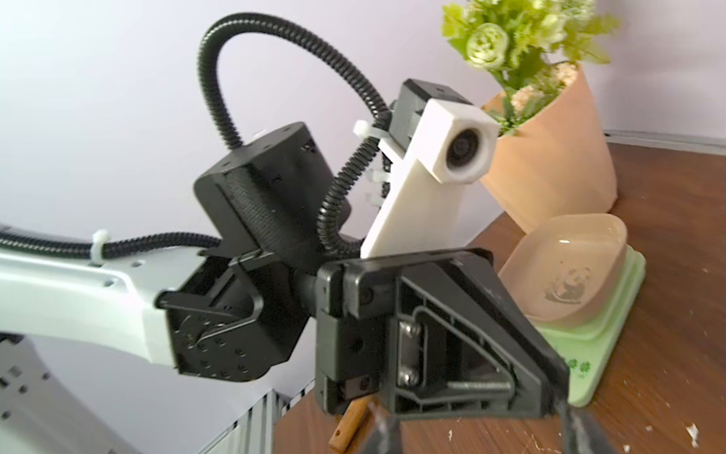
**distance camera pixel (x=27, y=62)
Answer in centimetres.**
65.5 cm

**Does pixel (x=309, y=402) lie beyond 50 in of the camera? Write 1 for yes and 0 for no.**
0

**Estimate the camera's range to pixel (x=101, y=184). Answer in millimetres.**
695 mm

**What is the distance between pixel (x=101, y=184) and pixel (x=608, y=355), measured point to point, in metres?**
0.674 m

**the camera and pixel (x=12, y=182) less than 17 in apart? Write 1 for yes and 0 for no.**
0

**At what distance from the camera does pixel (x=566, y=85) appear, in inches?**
19.6 in

